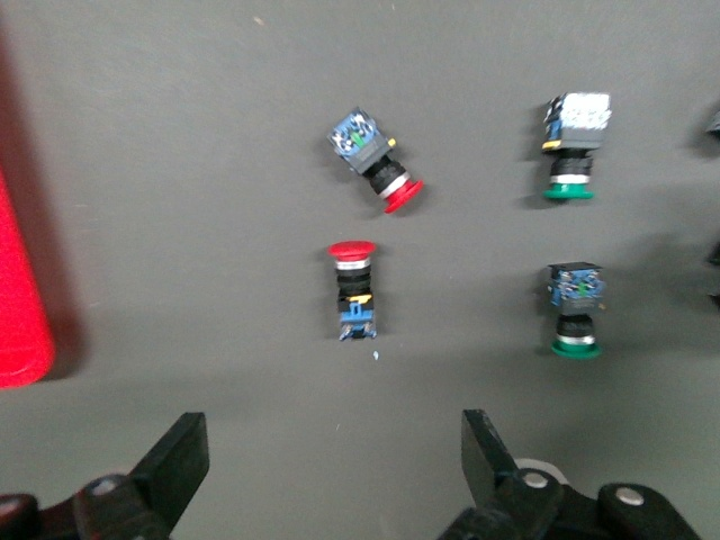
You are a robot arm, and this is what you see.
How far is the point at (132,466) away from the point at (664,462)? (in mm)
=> ~520 millimetres
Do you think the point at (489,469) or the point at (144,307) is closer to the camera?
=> That would be the point at (489,469).
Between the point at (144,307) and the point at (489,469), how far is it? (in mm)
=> Somewhere around 350 millimetres.
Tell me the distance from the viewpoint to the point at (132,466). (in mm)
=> 420 millimetres.
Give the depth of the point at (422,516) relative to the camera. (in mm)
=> Depth: 437 millimetres.
